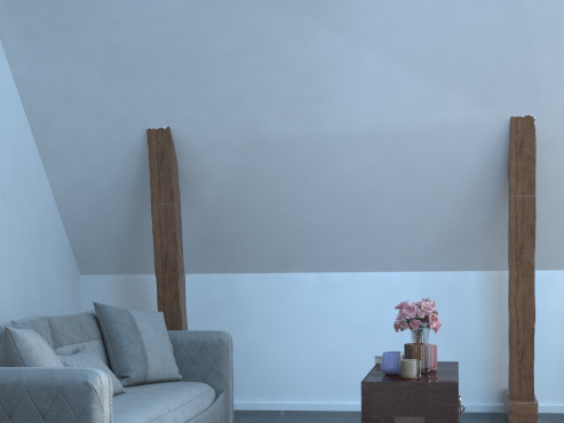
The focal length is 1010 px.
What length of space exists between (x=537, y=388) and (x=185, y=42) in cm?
319

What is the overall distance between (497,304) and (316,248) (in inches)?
49.9

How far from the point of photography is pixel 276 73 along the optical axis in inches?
237

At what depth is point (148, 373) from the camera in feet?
18.6

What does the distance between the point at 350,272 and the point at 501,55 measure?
1.89 metres

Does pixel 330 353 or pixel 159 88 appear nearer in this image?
pixel 159 88

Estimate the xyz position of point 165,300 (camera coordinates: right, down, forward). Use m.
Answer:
(-0.75, 0.57, 6.49)

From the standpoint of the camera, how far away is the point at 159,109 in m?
6.29

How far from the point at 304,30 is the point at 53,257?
233cm

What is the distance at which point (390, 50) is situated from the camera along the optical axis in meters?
5.84

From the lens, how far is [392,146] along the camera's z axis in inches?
246

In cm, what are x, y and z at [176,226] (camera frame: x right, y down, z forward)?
(-66, 10, 644)

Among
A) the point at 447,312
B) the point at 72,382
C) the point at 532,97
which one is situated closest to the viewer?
the point at 72,382

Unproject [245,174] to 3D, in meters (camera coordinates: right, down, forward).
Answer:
(-0.23, -0.23, 6.51)

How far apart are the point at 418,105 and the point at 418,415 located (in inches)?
88.7

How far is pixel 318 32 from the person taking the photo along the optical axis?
5.83 metres

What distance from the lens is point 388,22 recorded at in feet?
18.8

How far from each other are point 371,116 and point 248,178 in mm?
927

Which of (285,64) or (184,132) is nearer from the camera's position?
(285,64)

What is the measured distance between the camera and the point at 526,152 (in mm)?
6006

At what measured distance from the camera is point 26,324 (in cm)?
491

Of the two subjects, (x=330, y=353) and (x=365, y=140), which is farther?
(x=330, y=353)

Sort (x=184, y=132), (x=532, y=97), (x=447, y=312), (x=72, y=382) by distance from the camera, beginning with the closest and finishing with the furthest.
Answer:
(x=72, y=382) < (x=532, y=97) < (x=184, y=132) < (x=447, y=312)
